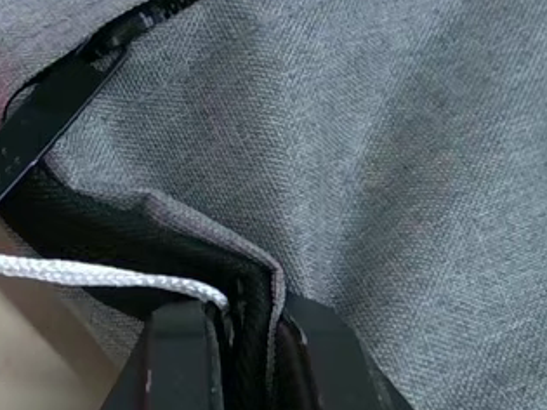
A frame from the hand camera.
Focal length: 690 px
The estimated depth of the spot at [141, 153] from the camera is 4.3 inches.
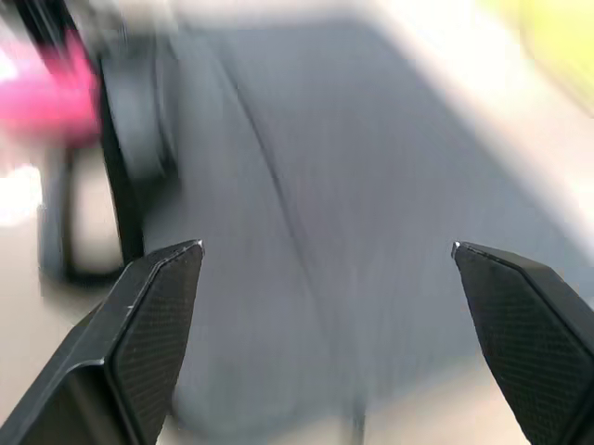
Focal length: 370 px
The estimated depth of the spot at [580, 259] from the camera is 8.5 inches.
